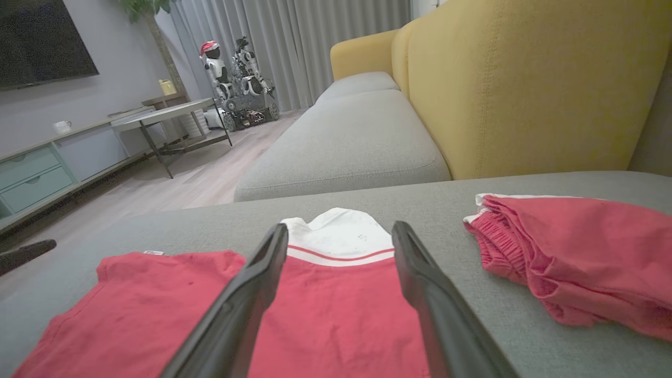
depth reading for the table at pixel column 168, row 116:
1921 millimeters.
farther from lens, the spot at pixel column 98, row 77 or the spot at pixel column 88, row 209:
The spot at pixel column 98, row 77.
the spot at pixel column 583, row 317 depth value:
176 millimeters.
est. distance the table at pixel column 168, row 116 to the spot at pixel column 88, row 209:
874 millimeters.
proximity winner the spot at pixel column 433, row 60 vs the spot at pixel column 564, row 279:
The spot at pixel column 564, row 279.
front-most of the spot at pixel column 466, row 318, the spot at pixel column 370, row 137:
The spot at pixel column 466, row 318.
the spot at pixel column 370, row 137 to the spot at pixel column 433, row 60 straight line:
289 millimeters.
